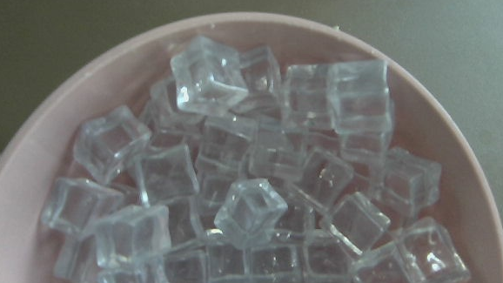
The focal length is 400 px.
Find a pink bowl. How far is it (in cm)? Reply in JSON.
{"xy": [4, 261], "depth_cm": 15.2}
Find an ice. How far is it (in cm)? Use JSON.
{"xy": [107, 139], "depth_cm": 18.1}
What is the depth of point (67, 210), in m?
0.178
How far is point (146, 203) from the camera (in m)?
0.184
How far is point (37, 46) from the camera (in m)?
0.233
